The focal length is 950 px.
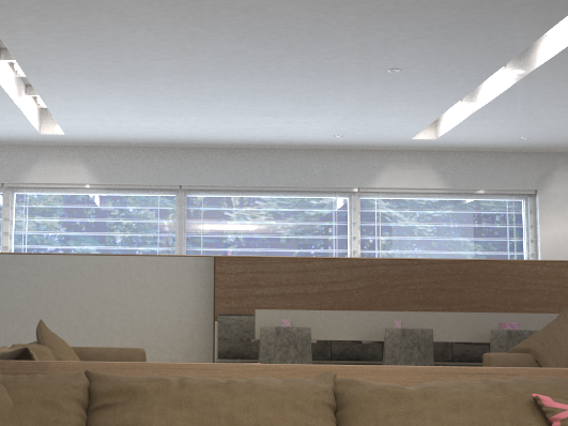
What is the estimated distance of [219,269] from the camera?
286 centimetres

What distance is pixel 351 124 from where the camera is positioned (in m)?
8.34

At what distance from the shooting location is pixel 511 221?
983cm

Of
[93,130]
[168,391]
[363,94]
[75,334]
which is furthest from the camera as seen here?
[93,130]

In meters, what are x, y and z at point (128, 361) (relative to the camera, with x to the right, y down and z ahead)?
(-0.46, 0.44, 2.80)

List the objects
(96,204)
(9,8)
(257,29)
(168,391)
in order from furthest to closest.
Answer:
1. (96,204)
2. (257,29)
3. (9,8)
4. (168,391)

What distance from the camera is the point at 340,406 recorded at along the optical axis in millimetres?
2612

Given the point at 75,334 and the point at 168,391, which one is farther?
the point at 75,334

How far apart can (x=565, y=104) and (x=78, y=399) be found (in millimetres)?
5935

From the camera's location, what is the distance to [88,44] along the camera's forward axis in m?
5.80

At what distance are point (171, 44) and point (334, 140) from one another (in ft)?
11.5

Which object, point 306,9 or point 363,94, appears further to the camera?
point 363,94

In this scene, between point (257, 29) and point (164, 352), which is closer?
point (164, 352)

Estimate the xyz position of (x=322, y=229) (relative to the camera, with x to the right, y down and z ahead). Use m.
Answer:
(0.38, 0.17, 9.62)

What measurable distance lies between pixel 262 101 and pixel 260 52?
136 centimetres

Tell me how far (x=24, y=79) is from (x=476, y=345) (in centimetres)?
566

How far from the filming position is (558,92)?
7.22 metres

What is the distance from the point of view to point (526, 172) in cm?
972

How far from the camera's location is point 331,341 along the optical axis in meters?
2.87

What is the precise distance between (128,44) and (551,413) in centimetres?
398

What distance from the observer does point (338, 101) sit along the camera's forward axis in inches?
292

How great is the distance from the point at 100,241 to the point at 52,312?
6683 mm

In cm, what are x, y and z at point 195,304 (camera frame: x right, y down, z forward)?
(-27, 28, 284)
